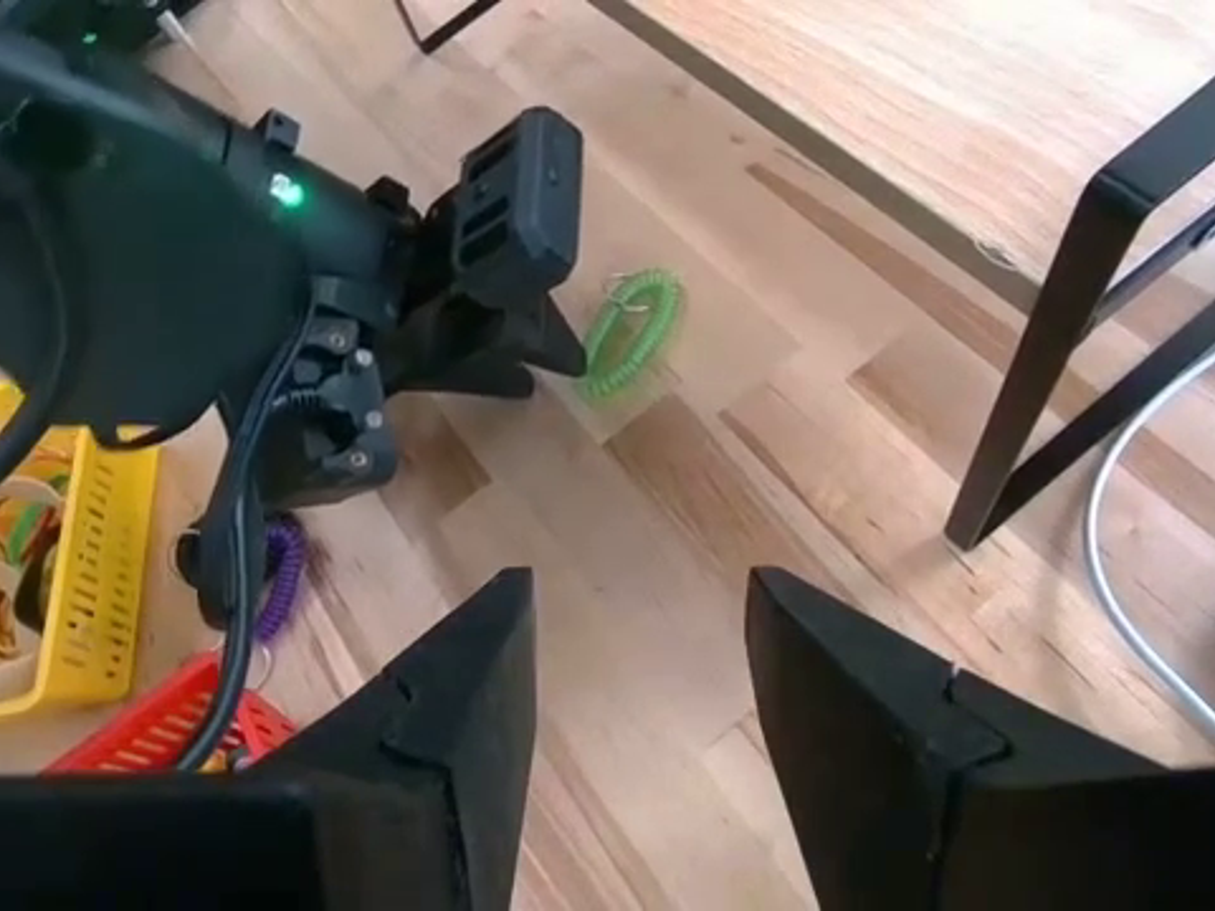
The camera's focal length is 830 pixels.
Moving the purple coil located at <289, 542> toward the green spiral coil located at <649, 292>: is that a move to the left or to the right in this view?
right
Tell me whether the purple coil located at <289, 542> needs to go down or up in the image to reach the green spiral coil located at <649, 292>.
up
